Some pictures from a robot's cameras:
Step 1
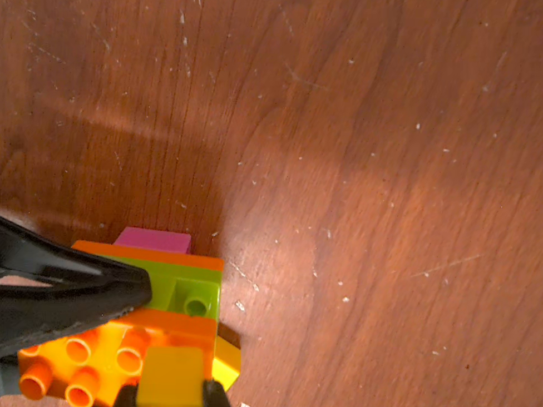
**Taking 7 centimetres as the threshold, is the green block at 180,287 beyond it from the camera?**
Yes.

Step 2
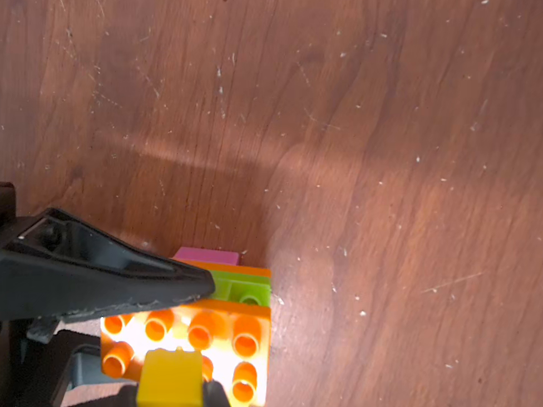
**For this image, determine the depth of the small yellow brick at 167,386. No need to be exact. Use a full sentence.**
In camera coordinates, the small yellow brick at 167,386 has a depth of 8 centimetres.

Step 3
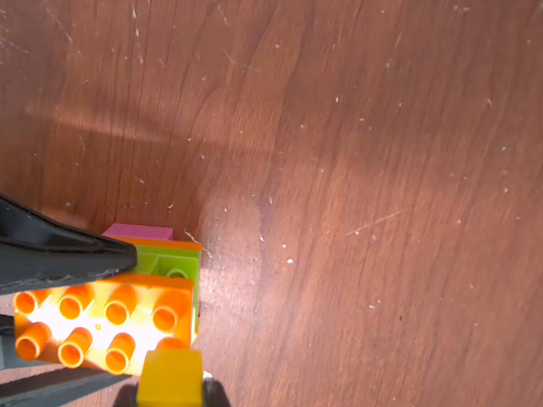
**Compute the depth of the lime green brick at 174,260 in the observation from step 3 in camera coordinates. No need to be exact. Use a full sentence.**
In camera coordinates, the lime green brick at 174,260 in the observation from step 3 has a depth of 15 centimetres.

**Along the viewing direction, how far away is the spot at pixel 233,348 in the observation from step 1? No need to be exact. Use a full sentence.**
The spot at pixel 233,348 in the observation from step 1 has a depth from the camera of 18 centimetres.

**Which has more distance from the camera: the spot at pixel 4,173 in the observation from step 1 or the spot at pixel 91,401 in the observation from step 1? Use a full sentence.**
Of the spot at pixel 91,401 in the observation from step 1 and the spot at pixel 4,173 in the observation from step 1, the one farther from the camera is the spot at pixel 4,173 in the observation from step 1.

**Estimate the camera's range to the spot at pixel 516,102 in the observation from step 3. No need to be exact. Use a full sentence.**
Seen from the camera, the spot at pixel 516,102 in the observation from step 3 lies at a depth of 19 centimetres.

